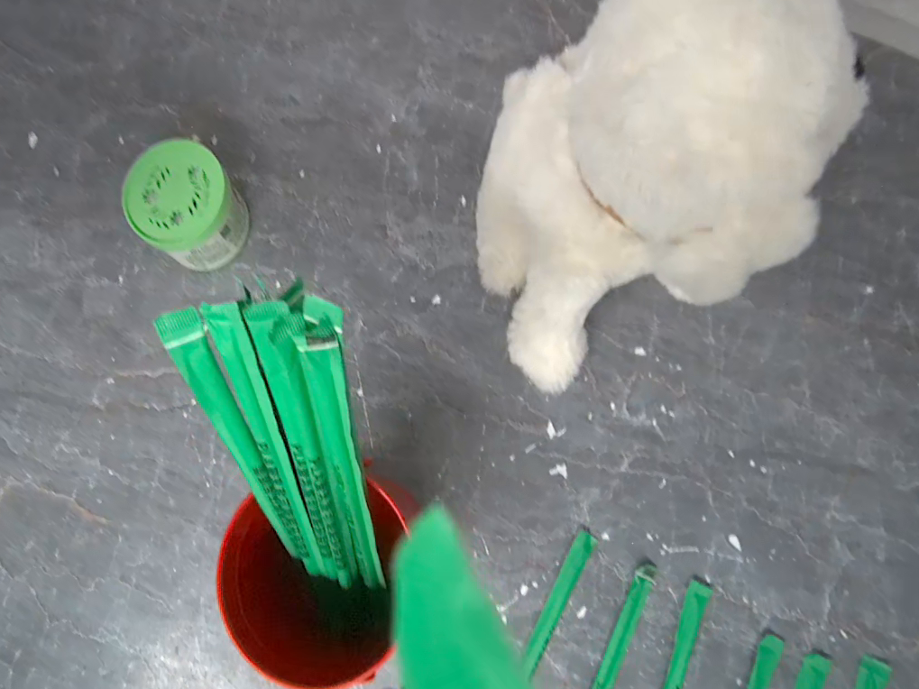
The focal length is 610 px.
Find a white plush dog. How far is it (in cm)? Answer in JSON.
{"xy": [675, 112], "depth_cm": 21.0}
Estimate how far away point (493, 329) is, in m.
0.404
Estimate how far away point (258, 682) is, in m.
0.377
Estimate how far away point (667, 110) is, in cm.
21.2
